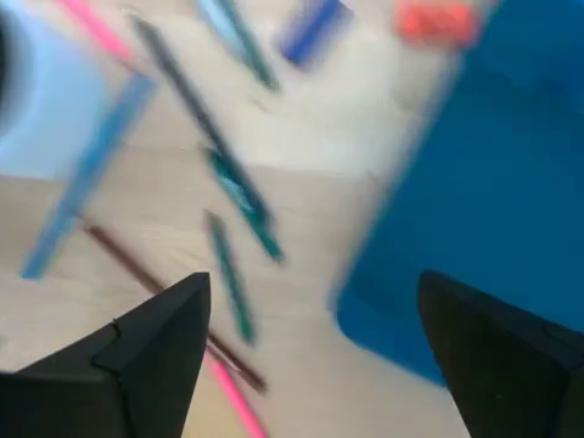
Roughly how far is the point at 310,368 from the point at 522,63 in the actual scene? roughly 231 millimetres
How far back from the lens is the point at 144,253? roughly 263 millimetres
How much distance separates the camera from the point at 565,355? roughly 63 millimetres
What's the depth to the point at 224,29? roughly 260 millimetres
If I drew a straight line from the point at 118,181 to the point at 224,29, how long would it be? roughly 124 millimetres
